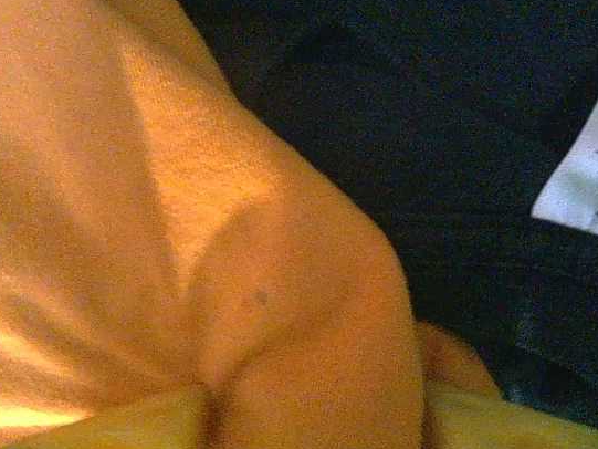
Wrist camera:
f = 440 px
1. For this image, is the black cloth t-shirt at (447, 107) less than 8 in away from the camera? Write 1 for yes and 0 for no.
1
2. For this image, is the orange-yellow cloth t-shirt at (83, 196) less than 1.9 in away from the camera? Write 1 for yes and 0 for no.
0
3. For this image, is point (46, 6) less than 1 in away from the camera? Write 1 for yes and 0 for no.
0
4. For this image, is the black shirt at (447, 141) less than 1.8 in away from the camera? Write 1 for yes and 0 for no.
0
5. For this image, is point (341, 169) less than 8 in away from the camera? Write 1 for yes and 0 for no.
1
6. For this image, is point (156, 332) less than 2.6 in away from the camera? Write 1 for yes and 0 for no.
0
